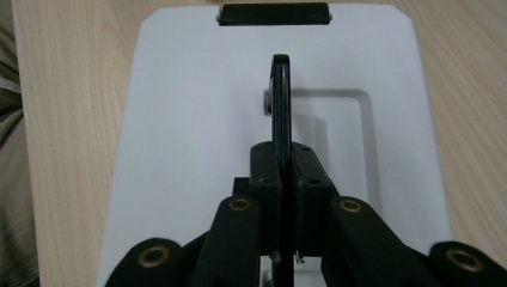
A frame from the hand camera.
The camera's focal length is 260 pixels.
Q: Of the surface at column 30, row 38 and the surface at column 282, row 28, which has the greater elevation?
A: surface at column 282, row 28
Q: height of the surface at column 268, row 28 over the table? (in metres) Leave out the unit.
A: 0.030
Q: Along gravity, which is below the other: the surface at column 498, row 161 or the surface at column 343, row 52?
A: surface at column 498, row 161
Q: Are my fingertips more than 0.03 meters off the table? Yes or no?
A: yes
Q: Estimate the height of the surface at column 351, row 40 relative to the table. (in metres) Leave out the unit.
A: 0.030
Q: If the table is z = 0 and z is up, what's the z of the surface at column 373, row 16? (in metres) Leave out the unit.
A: 0.031
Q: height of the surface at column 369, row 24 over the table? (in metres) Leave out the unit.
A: 0.031
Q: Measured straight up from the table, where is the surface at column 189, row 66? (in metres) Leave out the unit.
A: 0.029
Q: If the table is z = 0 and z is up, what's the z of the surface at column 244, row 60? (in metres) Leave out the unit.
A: 0.029
